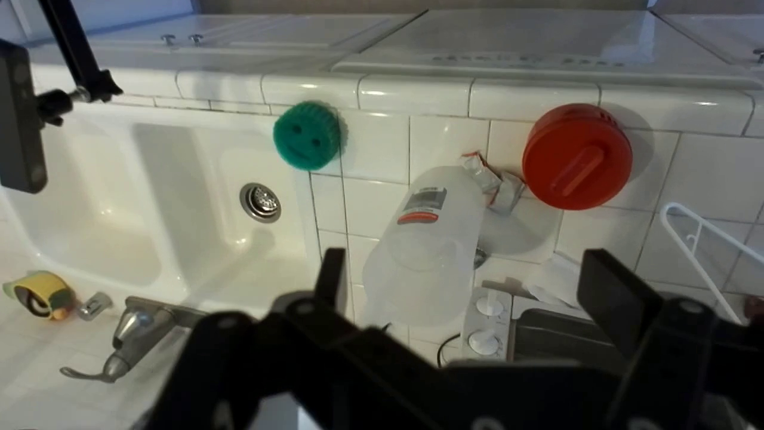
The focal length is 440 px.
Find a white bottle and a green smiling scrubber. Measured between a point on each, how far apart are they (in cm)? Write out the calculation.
White bottle: at (418, 269), depth ≈ 59.5 cm
Green smiling scrubber: at (306, 129), depth ≈ 63.4 cm
Difference in the image plane ≈ 25.4 cm
Depth difference = 63.4 - 59.5 = 3.9 cm
Straight-line distance = sqrt(difference in the image plane^2 + depth difference^2) = sqrt(25.4^2 + 3.9^2) = 25.7 cm
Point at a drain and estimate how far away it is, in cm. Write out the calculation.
Location: (258, 199)
Edge pixels: (243, 186), (276, 219)
Apparent size = sqrt((276 - 243)^2 + (219 - 186)^2) = 47 px
True size ≈ 11.2 cm
Depth = focal length * true size / apparent size = 440 * 11.2 / 47 = 104.9 cm
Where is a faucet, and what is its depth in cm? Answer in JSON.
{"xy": [152, 317], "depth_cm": 81.2}
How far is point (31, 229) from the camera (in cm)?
110.2
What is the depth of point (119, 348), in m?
0.806
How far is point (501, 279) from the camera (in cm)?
70.9
